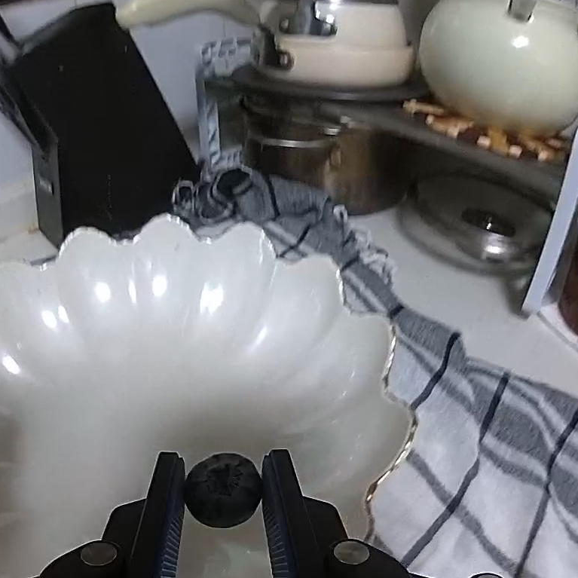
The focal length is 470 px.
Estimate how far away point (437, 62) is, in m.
0.31
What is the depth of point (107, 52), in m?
0.33
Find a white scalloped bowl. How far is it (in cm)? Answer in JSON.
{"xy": [108, 356], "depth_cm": 31.6}
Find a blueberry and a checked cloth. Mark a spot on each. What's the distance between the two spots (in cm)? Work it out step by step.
Blueberry: pixel (221, 489), depth: about 11.7 cm
Checked cloth: pixel (518, 482), depth: about 22.2 cm
Difference in the image plane: about 17.8 cm
Depth difference = 22.2 - 11.7 = 10.5 cm
Total distance = sqrt(difference in the image plane^2 + depth difference^2) = sqrt(17.8^2 + 10.5^2) = 20.7 cm
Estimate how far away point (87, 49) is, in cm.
31.9
